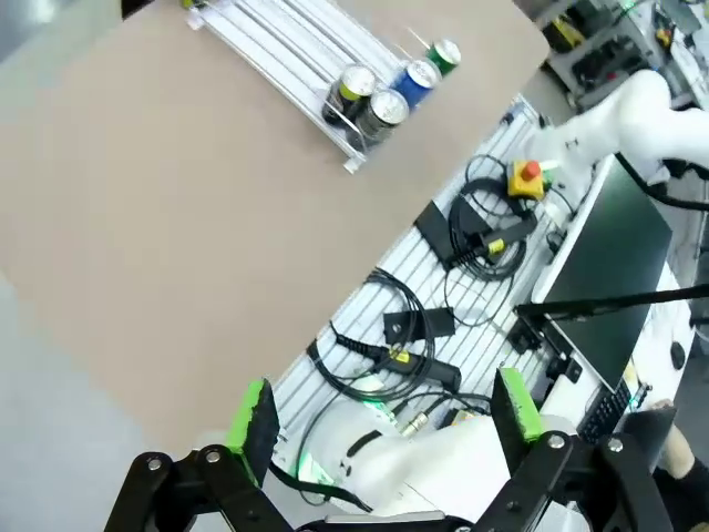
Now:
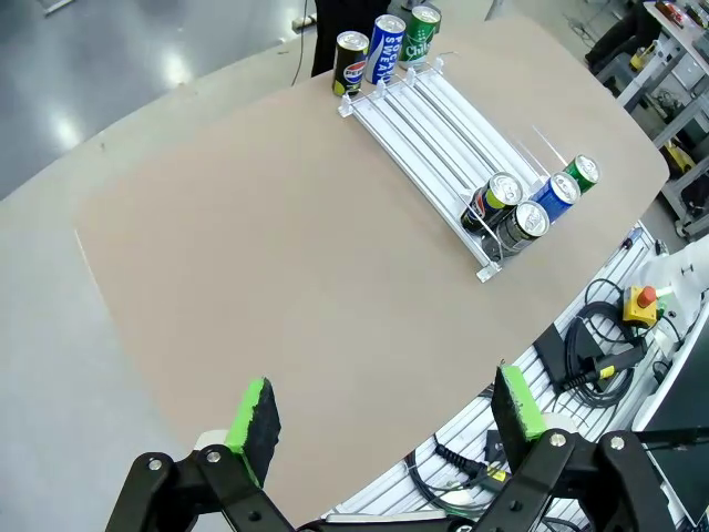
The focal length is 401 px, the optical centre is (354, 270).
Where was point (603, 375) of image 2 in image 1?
[492, 249]
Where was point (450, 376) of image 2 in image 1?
[329, 270]
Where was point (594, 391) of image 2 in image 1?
[486, 265]
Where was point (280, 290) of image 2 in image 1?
[151, 217]
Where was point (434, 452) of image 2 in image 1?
[336, 343]
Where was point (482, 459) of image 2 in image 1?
[383, 343]
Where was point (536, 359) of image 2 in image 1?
[421, 240]
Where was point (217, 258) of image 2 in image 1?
[87, 200]
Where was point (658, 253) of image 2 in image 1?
[542, 126]
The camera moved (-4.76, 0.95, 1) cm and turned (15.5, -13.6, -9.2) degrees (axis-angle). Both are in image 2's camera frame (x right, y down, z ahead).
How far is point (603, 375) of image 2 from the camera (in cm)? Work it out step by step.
In image 1: (492, 249)
Lens distortion: too large to triangulate
Estimated depth ≈ 67.9 cm
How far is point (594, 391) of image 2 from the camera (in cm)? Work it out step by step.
In image 1: (486, 265)
Lens distortion: too large to triangulate
Estimated depth ≈ 71.0 cm
